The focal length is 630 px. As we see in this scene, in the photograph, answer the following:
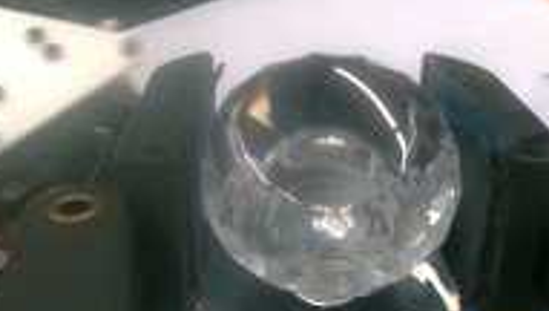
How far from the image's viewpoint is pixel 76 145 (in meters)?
0.227

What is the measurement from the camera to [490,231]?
0.265 ft

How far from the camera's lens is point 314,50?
477 mm

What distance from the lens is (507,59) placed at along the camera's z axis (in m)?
0.449

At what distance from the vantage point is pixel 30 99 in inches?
6.94

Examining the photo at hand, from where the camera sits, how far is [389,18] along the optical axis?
50.1 cm

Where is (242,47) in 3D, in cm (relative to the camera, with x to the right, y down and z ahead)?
(-2.5, -8.6, 48.9)

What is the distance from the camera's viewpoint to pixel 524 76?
1.416 feet

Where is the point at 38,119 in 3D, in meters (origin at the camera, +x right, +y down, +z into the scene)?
(-0.067, -0.010, 0.177)

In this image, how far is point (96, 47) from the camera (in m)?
0.188

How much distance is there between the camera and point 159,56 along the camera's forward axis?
0.491m

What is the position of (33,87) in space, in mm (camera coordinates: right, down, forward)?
(-70, -20, 177)
